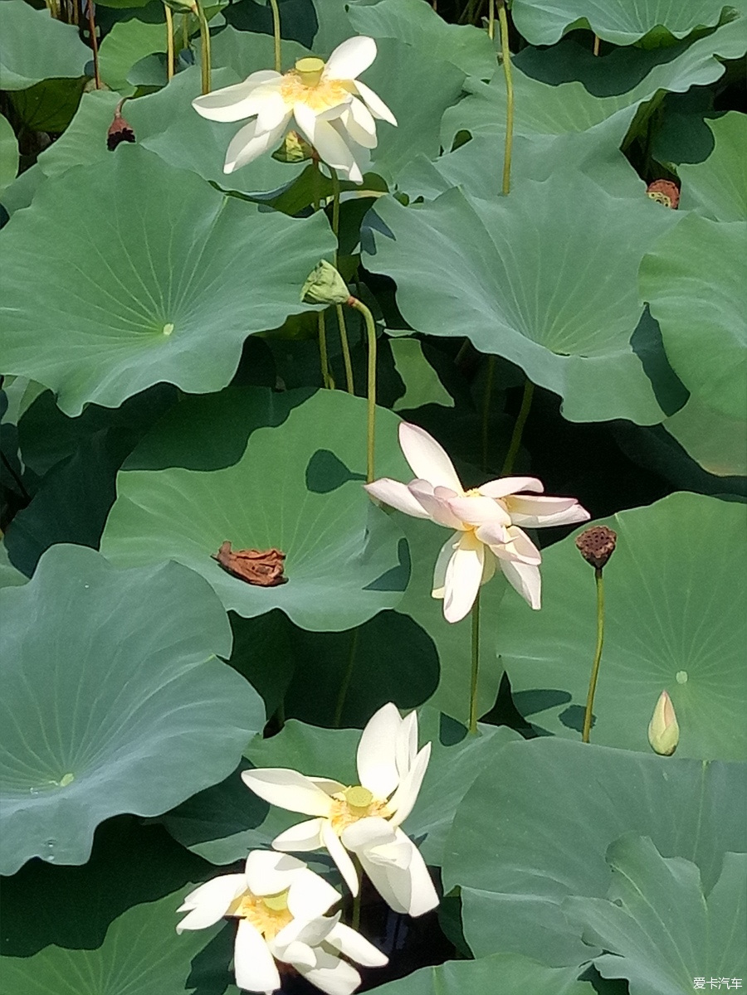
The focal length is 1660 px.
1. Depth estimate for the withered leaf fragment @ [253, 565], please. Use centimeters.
The withered leaf fragment @ [253, 565] sits about 191.4 cm away.
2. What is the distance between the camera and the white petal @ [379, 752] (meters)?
Roughly 1.524 m from the viewpoint.
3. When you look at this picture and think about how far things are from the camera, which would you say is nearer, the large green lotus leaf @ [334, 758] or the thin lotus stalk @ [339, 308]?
The large green lotus leaf, I think.
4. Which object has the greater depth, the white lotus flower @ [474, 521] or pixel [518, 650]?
Pixel [518, 650] is further.
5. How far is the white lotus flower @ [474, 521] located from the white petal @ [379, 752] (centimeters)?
Approximately 23.3 cm.
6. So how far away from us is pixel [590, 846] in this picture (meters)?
Maybe 1.641 m.
